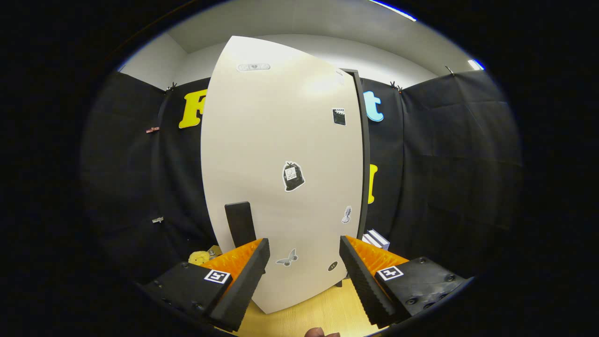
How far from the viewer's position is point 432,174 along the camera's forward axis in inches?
32.17

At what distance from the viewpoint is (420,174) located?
3.039 ft

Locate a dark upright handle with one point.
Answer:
[240,223]

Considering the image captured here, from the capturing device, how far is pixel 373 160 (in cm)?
103.6

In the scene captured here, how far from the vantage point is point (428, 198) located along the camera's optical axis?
0.85 meters

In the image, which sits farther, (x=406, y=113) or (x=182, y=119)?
(x=406, y=113)

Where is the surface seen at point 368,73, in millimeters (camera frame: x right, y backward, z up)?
(568, -960, 1013)

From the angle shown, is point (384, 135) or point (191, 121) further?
point (384, 135)

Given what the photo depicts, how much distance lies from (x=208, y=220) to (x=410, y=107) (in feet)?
5.84

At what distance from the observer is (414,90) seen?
2.720 feet

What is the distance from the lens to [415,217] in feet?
3.08

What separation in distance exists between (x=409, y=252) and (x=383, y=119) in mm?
1296

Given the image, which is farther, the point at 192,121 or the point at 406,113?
the point at 406,113

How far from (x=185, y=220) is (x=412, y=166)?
66.93 inches

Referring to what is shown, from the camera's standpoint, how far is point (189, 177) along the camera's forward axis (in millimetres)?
743

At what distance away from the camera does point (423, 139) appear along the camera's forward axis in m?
0.88

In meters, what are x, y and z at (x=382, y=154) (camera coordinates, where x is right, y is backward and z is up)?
(0.591, -1.031, 0.175)

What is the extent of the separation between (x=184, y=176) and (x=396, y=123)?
5.164 feet
